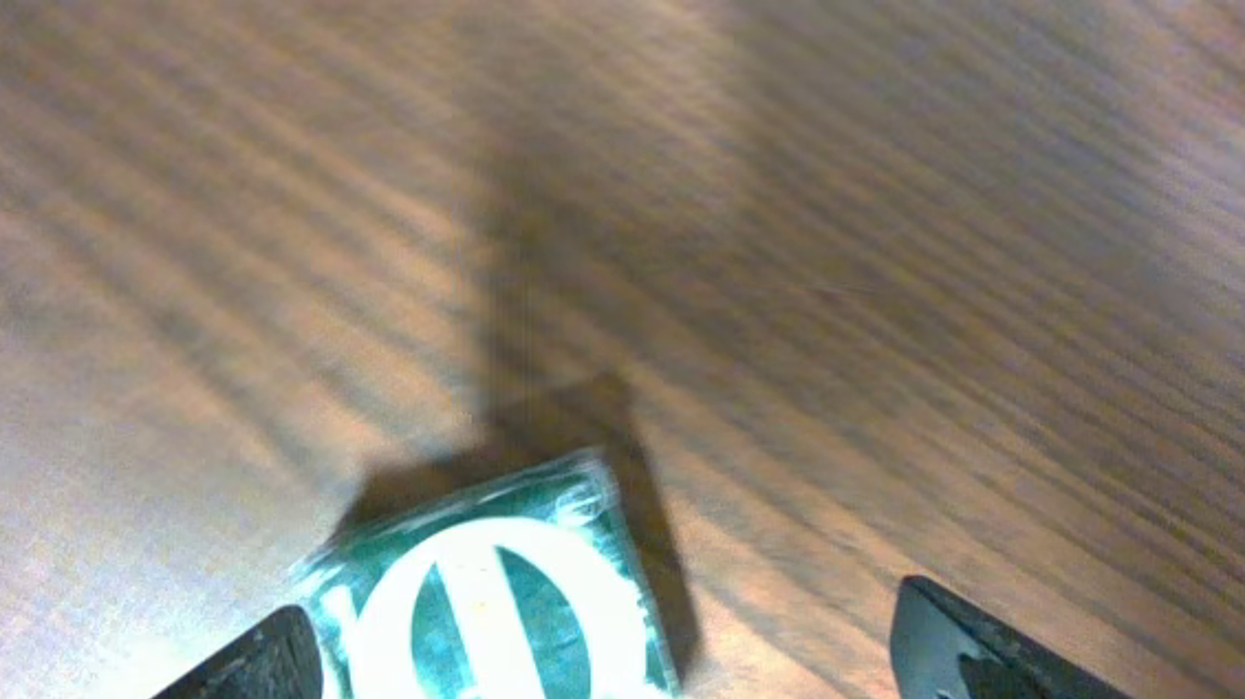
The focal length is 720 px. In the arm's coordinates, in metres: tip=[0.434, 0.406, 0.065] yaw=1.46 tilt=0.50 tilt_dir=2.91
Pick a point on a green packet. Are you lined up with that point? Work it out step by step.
Green packet: pixel (483, 609)
Going straight down, the gripper lands at: (573, 592)
Error right in the image ≈ -0.017 m
Error up in the image ≈ -0.003 m
Image right, in the arm's axes = (cos(yaw), sin(yaw)) = (cos(1.46), sin(1.46)) = (0.111, 0.994)
Image up, in the arm's axes = (-sin(yaw), cos(yaw)) = (-0.994, 0.111)
Move = error right · image right + error up · image up = -0.017 · (0.111, 0.994) + (-0.003) · (-0.994, 0.111) = (0.001, -0.017) m
New position = tip + move = (0.434, 0.406) + (0.001, -0.017) = (0.435, 0.389) m
Distance to move = √(0.001² + (-0.017)²) = 0.017 m
Lined up (within 0.02 m)? 0.017 < 0.02, so yes
